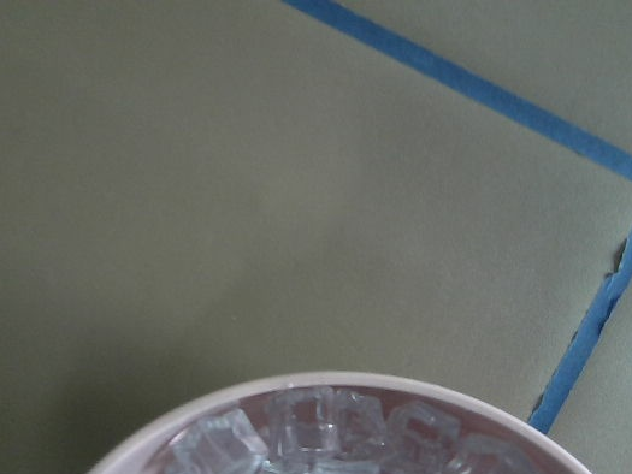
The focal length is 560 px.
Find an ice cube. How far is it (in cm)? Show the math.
Location: (303, 430)
Opposite edges: (270, 427), (333, 422)
Size in the image = sqrt((333 - 270)^2 + (427 - 422)^2) = 63 px
Physical size: about 2.3 cm
Depth = focal length * physical size / size in the image = 560 * 2.3 / 63 = 20.4 cm
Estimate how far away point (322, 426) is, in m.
0.201
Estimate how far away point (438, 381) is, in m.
0.254
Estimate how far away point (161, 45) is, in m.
0.255
